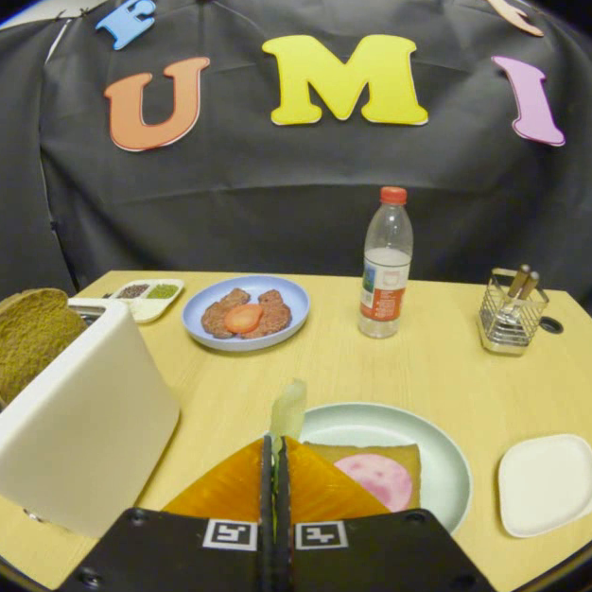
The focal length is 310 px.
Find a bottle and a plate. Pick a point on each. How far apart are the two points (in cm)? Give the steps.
Bottle: pixel (390, 232), depth ~ 35.9 cm
Plate: pixel (255, 284), depth ~ 57.9 cm
Difference across the image ~ 19.9 cm
Depth difference = 57.9 - 35.9 = 22.0 cm
Total distance = sqrt(difference across the image**2 + depth difference**2) = sqrt(19.9**2 + 22.0**2) = 29.7 cm
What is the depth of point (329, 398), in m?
0.34
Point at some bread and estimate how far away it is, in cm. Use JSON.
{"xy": [33, 326], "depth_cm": 16.0}
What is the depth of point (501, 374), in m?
0.33
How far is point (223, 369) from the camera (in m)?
0.40
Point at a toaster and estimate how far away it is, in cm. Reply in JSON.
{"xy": [62, 446], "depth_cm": 13.9}
